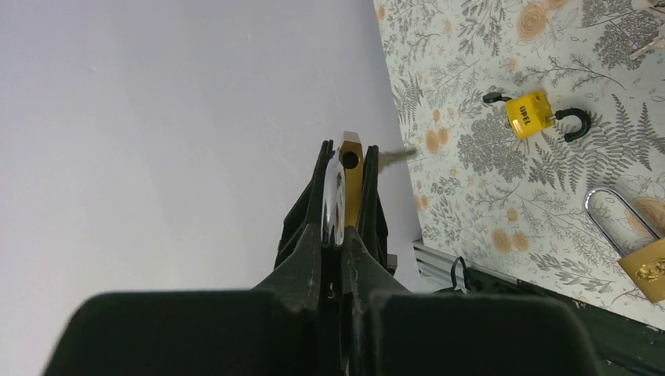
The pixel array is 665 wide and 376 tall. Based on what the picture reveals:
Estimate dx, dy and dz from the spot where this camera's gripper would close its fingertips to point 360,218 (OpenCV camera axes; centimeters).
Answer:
(1.3, -0.5, 1.5)

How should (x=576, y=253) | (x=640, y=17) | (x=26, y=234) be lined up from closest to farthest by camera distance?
(x=640, y=17), (x=576, y=253), (x=26, y=234)

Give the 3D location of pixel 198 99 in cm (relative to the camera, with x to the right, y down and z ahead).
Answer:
(-28.3, -19.1, 69.4)

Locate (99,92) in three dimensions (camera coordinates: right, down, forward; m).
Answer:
(-0.455, -0.192, 0.647)

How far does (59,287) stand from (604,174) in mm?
879

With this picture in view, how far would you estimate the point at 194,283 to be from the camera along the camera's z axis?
0.705 meters

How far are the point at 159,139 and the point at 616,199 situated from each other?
28.75 inches

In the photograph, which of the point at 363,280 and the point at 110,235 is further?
the point at 110,235

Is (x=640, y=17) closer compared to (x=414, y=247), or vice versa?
(x=640, y=17)

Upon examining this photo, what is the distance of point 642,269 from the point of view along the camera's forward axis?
1.031 ft

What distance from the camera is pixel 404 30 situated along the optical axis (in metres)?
0.638

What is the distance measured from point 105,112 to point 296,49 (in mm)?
405

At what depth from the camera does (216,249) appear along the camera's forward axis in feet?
2.339

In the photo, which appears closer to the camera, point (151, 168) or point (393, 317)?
point (393, 317)

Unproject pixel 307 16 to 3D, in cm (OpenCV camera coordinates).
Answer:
(-6.3, -38.8, 74.6)

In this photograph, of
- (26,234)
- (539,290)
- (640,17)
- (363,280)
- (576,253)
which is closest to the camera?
(363,280)

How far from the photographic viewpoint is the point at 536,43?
38.0cm

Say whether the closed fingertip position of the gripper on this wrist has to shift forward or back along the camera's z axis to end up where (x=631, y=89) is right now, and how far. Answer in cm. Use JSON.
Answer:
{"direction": "forward", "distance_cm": 15.2}

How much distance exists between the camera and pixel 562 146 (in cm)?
38.0

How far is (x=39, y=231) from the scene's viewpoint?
62.9 cm

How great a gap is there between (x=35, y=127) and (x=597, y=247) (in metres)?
0.899

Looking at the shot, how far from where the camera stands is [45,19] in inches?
24.38

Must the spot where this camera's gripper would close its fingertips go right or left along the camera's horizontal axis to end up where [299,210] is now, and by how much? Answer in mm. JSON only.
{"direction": "left", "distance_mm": 22}

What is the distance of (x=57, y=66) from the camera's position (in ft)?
2.057

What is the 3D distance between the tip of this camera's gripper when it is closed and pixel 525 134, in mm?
341

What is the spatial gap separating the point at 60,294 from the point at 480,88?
0.826m

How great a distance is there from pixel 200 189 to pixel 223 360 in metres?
0.723
